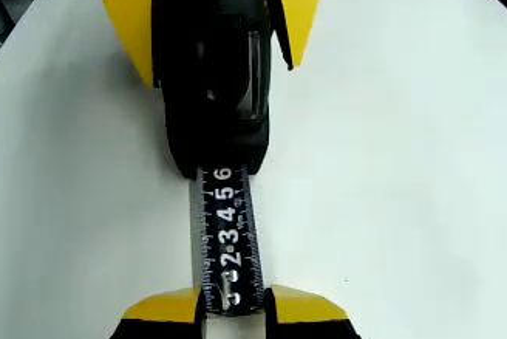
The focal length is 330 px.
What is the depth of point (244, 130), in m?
0.133
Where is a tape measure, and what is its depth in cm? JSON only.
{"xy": [232, 280], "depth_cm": 11.8}
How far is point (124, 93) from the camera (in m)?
0.194
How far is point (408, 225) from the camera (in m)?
0.139
